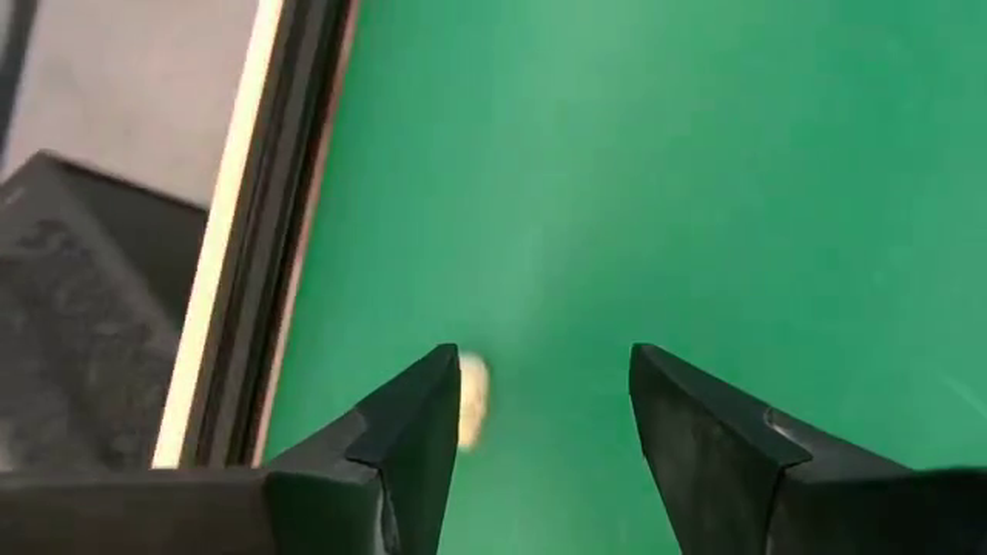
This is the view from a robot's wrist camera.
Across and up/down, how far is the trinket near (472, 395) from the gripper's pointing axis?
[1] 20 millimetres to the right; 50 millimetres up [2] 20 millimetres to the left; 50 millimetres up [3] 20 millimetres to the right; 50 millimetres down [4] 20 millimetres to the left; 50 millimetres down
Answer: 4
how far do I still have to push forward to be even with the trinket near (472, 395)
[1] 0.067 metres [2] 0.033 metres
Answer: 1
